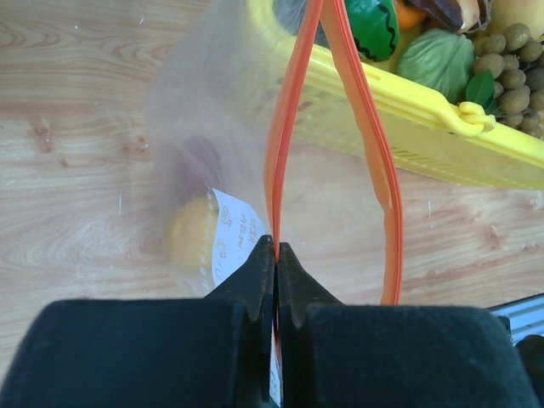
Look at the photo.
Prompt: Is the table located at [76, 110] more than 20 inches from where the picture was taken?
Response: nope

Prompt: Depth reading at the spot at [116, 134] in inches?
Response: 13.7

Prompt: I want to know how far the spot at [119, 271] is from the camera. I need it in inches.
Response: 13.8

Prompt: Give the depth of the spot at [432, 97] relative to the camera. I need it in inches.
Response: 7.3

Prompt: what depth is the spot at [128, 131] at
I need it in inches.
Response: 13.9

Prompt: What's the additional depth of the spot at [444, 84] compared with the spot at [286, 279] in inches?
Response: 12.1

